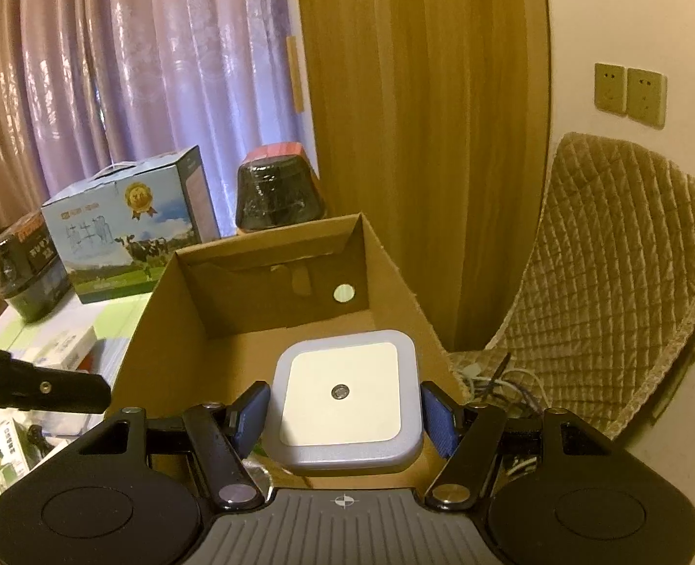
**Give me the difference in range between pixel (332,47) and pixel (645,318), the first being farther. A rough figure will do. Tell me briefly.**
Around 13cm, I think.

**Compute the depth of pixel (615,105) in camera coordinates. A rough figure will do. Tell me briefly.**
Estimated at 45cm.

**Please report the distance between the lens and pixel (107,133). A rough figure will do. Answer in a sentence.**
That's 117cm.

